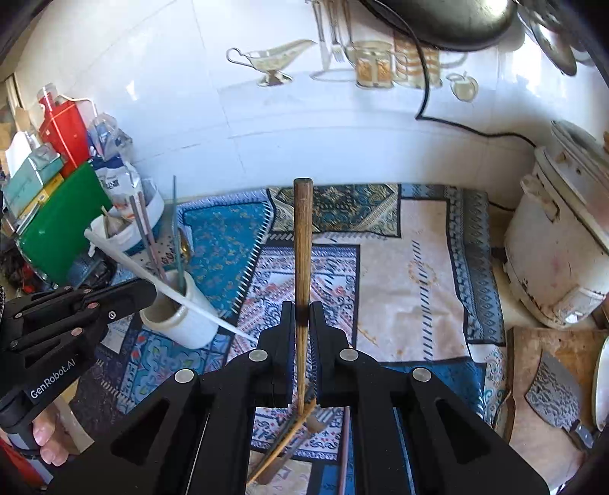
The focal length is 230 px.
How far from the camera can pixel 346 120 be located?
311mm

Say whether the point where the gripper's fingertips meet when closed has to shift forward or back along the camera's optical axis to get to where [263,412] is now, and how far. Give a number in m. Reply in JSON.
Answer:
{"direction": "forward", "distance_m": 0.113}

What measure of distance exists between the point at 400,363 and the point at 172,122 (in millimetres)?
545

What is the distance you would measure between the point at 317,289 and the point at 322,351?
0.269m

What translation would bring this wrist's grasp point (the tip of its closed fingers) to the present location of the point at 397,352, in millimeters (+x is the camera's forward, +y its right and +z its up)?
(136, 129, -94)

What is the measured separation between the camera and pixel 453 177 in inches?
12.98

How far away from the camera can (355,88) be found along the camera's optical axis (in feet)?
0.876

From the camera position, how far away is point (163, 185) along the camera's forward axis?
0.484 metres

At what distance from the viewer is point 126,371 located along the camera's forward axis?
290 mm

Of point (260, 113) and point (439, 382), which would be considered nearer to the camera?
point (439, 382)

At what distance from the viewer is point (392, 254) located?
0.360 metres

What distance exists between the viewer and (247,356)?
75mm

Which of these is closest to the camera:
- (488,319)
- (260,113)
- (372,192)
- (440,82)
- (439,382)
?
(439,382)

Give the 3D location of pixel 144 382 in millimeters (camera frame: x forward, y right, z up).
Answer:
(276, -247, -212)

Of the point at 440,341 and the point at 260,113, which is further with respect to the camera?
the point at 260,113

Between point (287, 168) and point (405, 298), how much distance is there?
293mm

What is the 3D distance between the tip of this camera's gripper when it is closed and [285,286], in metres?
0.229

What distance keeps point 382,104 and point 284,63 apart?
0.154 meters

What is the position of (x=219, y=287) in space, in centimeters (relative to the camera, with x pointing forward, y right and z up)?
(37.9, -13.2, -6.0)

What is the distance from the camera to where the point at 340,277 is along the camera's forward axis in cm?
35.5

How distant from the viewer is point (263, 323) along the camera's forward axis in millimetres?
326

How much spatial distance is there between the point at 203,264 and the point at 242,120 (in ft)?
0.883

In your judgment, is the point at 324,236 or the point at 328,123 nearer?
the point at 328,123

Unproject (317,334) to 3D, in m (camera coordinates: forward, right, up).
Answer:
(0.091, 0.008, -0.033)

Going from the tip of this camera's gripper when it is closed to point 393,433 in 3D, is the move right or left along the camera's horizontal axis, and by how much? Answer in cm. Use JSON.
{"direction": "right", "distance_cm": 2.3}

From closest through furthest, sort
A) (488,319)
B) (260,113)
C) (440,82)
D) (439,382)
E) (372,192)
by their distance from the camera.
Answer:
(439,382)
(440,82)
(488,319)
(260,113)
(372,192)

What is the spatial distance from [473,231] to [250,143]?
41.6 centimetres
